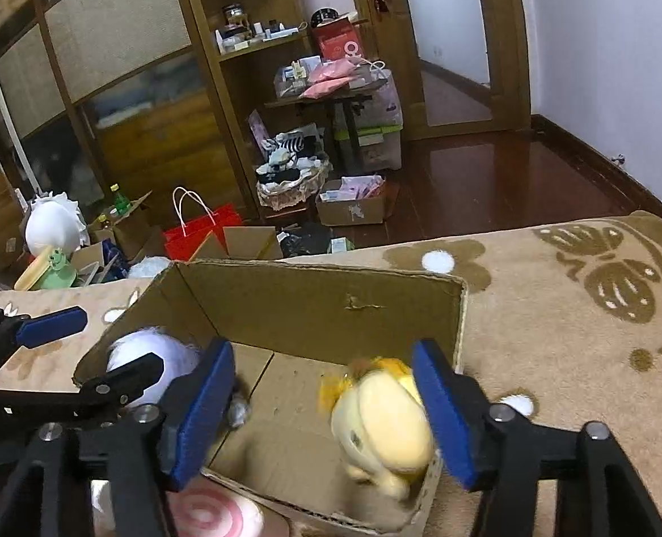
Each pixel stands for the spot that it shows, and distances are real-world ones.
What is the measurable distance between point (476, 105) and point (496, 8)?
23.27 inches

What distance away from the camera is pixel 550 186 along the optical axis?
1267 millimetres

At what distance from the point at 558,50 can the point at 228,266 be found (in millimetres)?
1878

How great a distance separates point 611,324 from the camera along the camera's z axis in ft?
0.78

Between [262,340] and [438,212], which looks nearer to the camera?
[262,340]

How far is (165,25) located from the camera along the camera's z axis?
0.93 m

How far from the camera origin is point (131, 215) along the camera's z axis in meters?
1.07

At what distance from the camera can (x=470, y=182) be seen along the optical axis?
140.5 cm

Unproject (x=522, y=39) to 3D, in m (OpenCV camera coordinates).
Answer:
(1.044, -1.221, 1.380)

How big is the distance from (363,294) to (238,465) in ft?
0.55

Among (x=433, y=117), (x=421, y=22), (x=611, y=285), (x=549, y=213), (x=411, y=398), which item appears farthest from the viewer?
(x=433, y=117)

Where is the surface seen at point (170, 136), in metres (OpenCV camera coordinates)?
(-0.673, -0.549, 1.286)

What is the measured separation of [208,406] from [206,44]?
1277mm

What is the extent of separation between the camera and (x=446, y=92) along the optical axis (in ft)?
5.49

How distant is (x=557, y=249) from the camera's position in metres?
0.33

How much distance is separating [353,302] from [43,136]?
1881mm

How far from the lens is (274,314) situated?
280 millimetres

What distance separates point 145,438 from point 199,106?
140.3 centimetres

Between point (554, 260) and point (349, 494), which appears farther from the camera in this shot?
point (554, 260)

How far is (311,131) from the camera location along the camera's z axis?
140.0 centimetres

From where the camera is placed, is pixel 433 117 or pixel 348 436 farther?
pixel 433 117

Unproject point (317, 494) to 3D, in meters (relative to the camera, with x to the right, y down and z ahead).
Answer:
(-0.008, 0.159, 0.209)

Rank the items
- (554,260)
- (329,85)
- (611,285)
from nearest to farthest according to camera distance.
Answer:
(611,285)
(554,260)
(329,85)
